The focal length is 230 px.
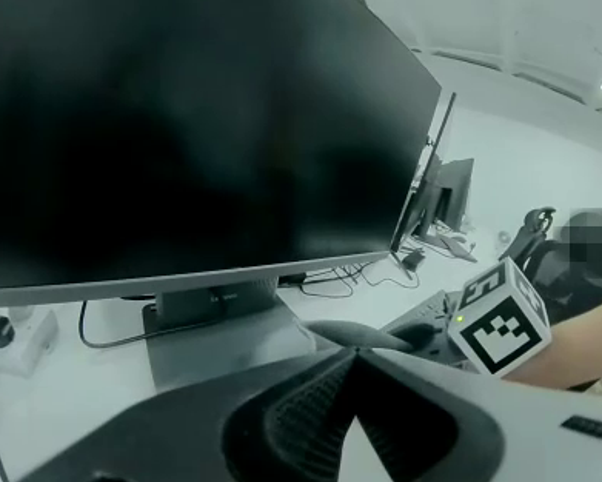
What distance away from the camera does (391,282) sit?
1.880 ft

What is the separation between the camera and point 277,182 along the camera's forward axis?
22.9 centimetres

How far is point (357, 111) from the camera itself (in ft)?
0.78

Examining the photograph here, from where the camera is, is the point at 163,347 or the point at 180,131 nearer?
the point at 180,131

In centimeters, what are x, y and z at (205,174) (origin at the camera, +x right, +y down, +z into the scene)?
(-8.0, -5.4, 18.9)

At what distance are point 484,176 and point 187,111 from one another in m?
4.03

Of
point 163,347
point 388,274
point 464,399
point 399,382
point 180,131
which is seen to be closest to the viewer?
point 464,399

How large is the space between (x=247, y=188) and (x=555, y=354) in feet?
1.05

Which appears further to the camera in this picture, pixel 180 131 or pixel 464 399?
pixel 180 131

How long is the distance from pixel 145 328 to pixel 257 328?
151 mm

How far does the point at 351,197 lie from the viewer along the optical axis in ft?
0.96

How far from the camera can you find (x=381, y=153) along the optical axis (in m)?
0.29

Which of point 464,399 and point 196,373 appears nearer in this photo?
point 464,399

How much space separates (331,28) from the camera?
0.571 feet

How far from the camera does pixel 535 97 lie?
2.10 metres

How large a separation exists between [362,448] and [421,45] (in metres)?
5.09

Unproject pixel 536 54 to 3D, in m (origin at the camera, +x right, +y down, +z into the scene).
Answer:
(3.082, -2.665, 1.605)

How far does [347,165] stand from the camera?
0.27 metres

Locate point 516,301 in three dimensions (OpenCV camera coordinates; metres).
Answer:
(0.158, 0.047, 0.124)

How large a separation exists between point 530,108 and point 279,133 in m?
4.47

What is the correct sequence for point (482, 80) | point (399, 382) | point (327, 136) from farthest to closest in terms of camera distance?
point (482, 80) > point (327, 136) > point (399, 382)

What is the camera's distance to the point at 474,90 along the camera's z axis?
2729mm

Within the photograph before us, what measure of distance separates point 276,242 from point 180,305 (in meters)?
0.15
